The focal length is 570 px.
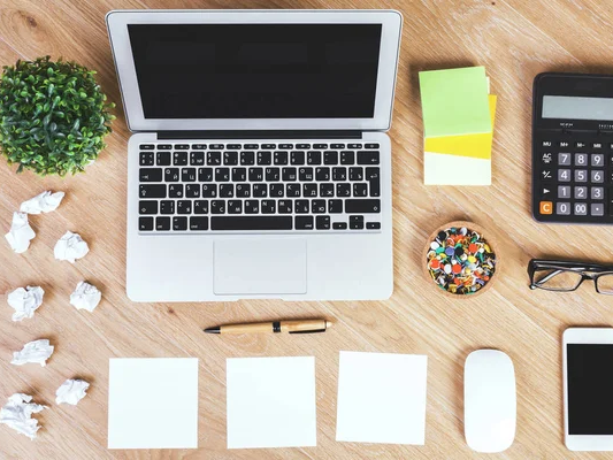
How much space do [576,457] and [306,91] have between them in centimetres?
70

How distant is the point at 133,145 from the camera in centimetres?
88

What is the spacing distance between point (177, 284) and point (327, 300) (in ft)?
0.76

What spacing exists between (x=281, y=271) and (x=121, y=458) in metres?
0.39

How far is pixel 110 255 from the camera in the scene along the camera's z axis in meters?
0.90

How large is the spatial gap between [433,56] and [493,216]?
0.27 m

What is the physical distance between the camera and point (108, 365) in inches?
35.4

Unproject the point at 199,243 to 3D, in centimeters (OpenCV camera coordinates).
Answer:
(-16, 2, 87)

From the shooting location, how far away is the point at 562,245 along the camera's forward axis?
89cm

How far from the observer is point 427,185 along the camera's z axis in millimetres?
894

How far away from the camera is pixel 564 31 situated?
895 mm

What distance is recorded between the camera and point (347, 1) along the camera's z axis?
0.90 metres

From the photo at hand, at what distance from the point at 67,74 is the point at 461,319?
682 millimetres

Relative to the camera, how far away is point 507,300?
34.8 inches

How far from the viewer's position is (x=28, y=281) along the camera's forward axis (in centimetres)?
91

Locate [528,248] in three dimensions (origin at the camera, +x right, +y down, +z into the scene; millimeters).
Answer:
(350, 30, 887)

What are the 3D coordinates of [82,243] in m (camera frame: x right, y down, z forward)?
(-0.35, 0.02, 0.89)

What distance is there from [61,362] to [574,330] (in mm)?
803
